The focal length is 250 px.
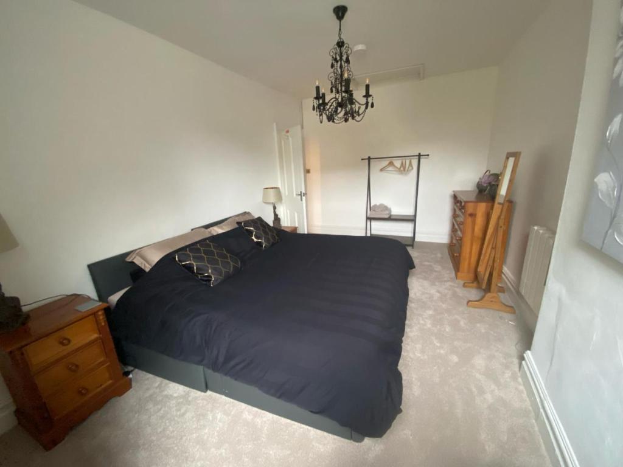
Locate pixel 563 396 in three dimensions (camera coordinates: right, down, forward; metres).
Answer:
(1.18, 0.76, 1.16)

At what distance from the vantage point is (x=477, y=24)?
7.50 feet

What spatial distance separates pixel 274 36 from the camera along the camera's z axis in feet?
7.57

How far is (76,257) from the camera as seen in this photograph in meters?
1.76

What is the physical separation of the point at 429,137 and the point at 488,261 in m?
2.39

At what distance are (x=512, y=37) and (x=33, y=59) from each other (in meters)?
4.04

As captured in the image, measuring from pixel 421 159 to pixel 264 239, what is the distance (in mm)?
2997

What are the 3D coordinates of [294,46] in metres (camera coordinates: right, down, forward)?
(-0.17, -1.89, 2.51)

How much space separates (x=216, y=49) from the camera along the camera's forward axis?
250cm

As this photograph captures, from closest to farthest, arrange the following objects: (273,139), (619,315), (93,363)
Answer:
(619,315), (93,363), (273,139)

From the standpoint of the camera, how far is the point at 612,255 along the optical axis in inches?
33.5

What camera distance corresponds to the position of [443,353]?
1.84 m

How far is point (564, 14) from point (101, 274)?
12.9 ft

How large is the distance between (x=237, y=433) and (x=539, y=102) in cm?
339

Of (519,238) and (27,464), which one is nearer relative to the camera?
(27,464)

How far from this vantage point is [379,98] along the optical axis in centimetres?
404

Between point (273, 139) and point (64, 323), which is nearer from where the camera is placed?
point (64, 323)

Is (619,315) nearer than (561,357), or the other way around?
(619,315)

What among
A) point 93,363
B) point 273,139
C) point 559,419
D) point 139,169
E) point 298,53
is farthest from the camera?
point 273,139

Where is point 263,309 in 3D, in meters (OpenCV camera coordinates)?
(-0.29, 0.47, 1.53)

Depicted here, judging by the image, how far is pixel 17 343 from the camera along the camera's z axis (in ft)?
3.89

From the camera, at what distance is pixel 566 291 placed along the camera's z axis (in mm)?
1205

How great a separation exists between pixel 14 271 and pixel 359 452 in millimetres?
2214
